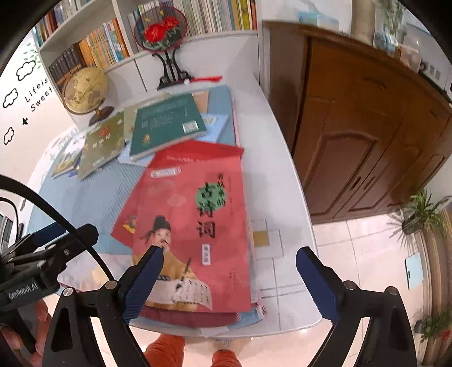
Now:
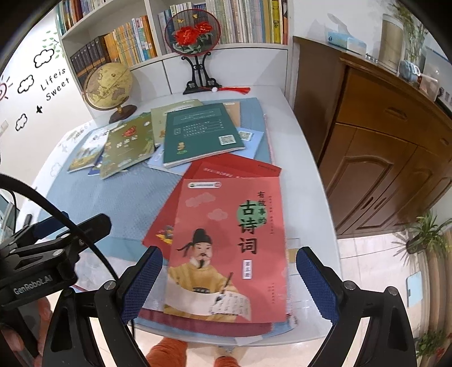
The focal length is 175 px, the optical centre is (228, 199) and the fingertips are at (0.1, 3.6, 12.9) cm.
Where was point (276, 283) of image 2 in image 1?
[237, 269]
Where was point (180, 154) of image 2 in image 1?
[145, 146]
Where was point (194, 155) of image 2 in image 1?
[157, 145]
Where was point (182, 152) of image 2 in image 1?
[147, 144]
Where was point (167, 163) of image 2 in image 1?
[133, 156]
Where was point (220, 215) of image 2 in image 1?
[179, 200]
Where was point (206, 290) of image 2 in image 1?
[166, 278]
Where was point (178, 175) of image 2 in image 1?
[144, 167]
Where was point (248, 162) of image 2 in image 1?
[209, 145]
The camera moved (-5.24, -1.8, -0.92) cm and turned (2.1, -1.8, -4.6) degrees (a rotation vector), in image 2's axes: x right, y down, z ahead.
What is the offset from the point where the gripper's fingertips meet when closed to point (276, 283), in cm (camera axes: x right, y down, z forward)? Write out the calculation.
Same point in image 1: (237, 269)
Lens distortion: too large to triangulate
Depth by eye: about 20.4 cm
Right of the camera: about 6.3 cm
Down from the camera: about 11.0 cm
From the fingertips = (right, down, depth) - fingertips = (6.3, 11.0, 20.4) - (0.1, 3.6, 12.9) = (6.2, 7.4, 7.5) cm
Is that point where the fingertips would close? no
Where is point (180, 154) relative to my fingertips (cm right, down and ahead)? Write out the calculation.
Same point in image 1: (145, 146)
Lens distortion: too large to triangulate
Depth by eye: about 32.6 cm
Right of the camera: about -9.3 cm
Down from the camera: about -8.9 cm
From the fingertips = (right, down, depth) - fingertips = (-9.3, -8.9, 32.6) - (0.1, 3.6, 12.9) = (-9.4, -12.5, 19.7) cm
Is that point where the fingertips would close? no
